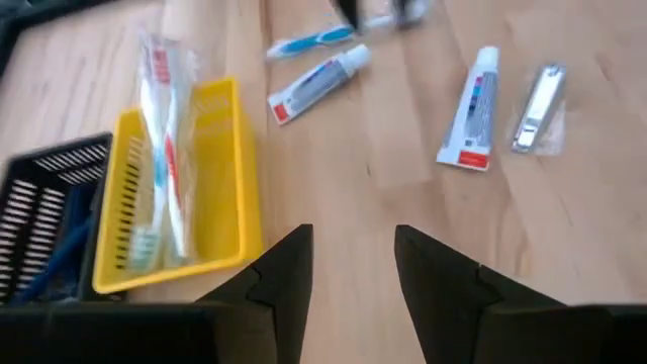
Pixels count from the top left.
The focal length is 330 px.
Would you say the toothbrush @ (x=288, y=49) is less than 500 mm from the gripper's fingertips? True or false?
True
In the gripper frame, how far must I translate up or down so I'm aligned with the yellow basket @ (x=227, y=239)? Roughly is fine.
Shift 8 cm down.
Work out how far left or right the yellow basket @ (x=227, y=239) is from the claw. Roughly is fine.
It's 9 cm to the left.
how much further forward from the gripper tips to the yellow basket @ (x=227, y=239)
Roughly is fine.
14 cm more.
